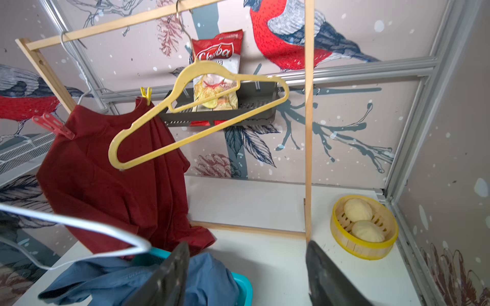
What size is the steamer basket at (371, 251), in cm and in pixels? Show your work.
Physical span ≈ 17.6 cm
Edges: (349, 252), (376, 200)
Apparent span = √((376 - 349)² + (252 - 200)²) = 59 px
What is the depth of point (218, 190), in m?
0.783
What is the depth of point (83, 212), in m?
0.314
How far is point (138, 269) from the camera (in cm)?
37.7
